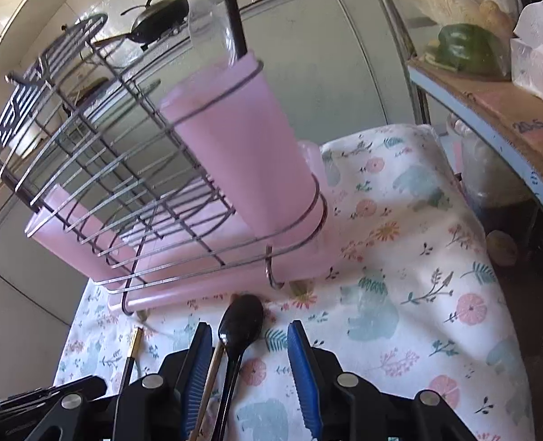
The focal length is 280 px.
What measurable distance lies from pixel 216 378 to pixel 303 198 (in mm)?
155

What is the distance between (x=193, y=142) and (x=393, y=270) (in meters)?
0.166

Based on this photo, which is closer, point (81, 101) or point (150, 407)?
point (150, 407)

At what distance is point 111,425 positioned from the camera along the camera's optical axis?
0.053 meters

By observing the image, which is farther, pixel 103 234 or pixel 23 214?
pixel 23 214

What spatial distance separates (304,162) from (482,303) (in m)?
0.149

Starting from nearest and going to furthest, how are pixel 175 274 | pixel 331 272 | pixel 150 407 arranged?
pixel 150 407, pixel 331 272, pixel 175 274

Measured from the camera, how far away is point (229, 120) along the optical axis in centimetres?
13.1

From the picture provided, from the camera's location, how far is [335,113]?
995mm

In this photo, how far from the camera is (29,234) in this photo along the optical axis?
0.196m

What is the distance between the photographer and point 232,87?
12.1cm

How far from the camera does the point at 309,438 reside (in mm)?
131

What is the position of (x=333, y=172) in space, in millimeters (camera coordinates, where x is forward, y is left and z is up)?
(295, -67, 53)

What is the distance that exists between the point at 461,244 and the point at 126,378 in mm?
320

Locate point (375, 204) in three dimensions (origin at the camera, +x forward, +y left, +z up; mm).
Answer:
(243, -95, 16)

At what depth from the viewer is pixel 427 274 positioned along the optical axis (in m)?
0.178

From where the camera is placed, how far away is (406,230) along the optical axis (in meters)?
0.199

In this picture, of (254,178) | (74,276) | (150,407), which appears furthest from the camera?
(74,276)

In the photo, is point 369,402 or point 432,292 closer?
point 369,402

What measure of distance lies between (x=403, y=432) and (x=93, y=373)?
1.143ft

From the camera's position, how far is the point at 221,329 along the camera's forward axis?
0.679ft

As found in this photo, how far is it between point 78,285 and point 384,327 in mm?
1040

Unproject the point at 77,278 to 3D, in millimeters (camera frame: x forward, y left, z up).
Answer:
(835, 720, -192)
